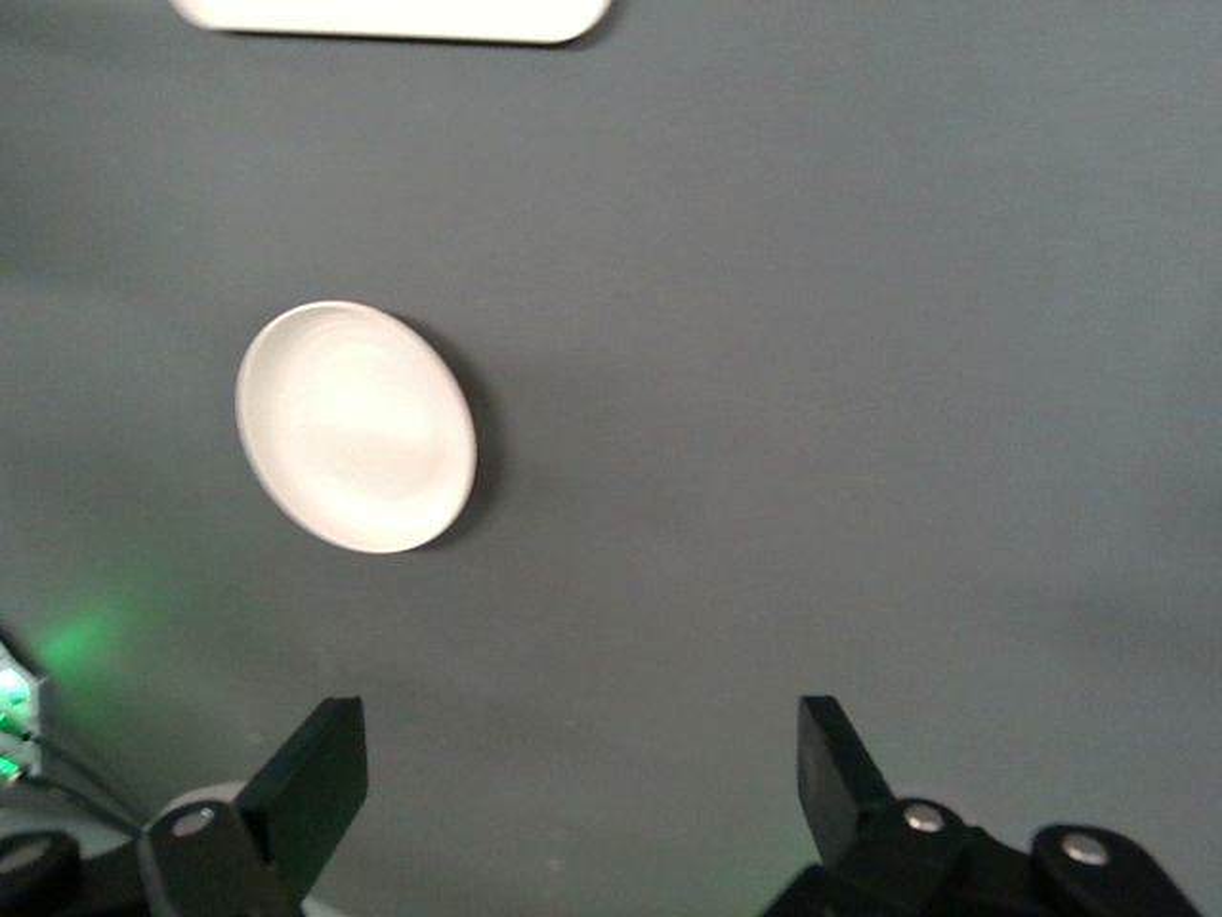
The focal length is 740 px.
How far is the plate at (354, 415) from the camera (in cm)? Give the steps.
Physical span: about 19.8 cm
Edges: (261, 332), (451, 523)
Span in the image = sqrt((451 - 261)^2 + (523 - 332)^2) = 269 px
Depth = focal length * physical span / span in the image = 740 * 19.8 / 269 = 54.5 cm
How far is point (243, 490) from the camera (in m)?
0.634
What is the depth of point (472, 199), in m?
0.496
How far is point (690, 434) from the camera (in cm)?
51.5
